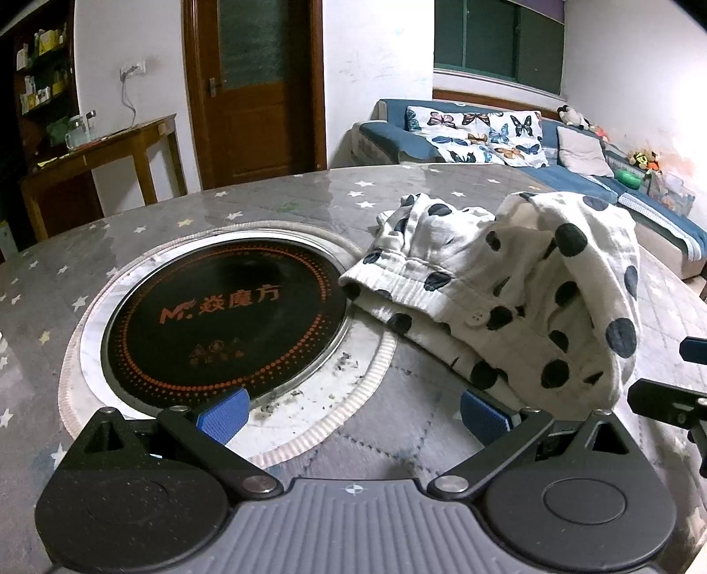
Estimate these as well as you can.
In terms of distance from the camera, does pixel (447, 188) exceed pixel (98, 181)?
nope
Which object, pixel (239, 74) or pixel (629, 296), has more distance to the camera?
Pixel (239, 74).
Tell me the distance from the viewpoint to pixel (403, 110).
Maybe 186.2 centimetres.
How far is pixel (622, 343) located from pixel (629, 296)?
Around 2.9 centimetres.
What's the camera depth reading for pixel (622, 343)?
It's roughly 12.0 centimetres from the lens.
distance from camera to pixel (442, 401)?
It's about 18.7 centimetres away.
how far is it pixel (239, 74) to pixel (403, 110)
The distance is about 116.9 centimetres.
